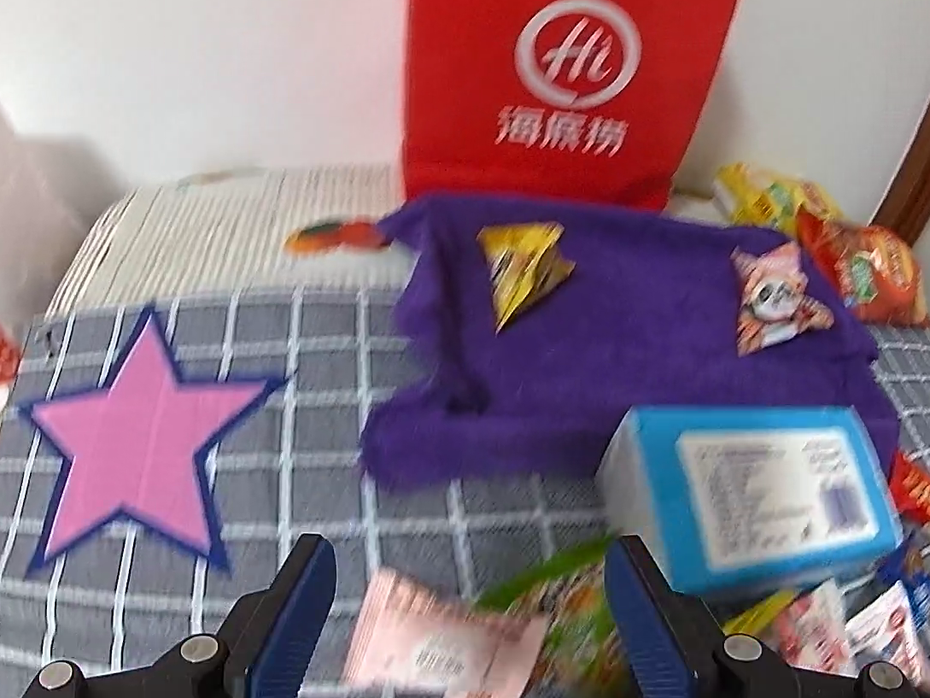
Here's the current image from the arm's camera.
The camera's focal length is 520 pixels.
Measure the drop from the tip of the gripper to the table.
0.107 m
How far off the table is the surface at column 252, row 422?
0.000 m
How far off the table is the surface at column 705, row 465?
0.057 m
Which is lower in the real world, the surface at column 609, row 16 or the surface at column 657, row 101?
The surface at column 657, row 101
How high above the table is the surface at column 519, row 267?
0.037 m
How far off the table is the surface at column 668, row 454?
0.056 m
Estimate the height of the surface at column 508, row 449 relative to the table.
0.024 m
